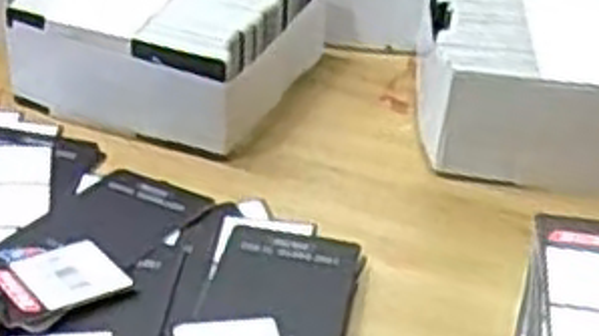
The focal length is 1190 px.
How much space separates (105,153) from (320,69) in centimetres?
12.0

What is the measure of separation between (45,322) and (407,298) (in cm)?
13.5

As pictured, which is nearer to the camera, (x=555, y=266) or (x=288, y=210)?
(x=555, y=266)

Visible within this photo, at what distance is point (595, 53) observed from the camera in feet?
1.63

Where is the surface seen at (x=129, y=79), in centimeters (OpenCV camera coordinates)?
(-7.2, -3.8, 50.3)

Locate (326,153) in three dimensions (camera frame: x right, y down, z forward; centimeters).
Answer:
(1.2, -0.6, 52.5)

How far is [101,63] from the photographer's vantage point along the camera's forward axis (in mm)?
508

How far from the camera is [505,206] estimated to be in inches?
19.73

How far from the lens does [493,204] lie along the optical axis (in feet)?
1.65

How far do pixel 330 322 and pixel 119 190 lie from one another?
0.12 m

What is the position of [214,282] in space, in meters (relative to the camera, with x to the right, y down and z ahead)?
(-0.031, 0.041, 0.428)

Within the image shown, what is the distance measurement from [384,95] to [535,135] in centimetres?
9.2

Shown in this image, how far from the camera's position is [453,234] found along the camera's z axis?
0.48 metres

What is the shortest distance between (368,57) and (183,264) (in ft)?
0.62

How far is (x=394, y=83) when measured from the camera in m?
0.57

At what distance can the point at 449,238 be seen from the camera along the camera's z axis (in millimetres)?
482

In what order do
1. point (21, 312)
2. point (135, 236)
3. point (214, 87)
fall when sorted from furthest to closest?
point (214, 87)
point (135, 236)
point (21, 312)

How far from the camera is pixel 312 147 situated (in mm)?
527

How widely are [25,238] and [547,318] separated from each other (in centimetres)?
19.0

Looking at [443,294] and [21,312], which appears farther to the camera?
[443,294]

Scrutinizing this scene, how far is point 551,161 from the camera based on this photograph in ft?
1.63

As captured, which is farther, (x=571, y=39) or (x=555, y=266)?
(x=571, y=39)

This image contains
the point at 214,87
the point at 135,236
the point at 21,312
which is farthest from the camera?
the point at 214,87
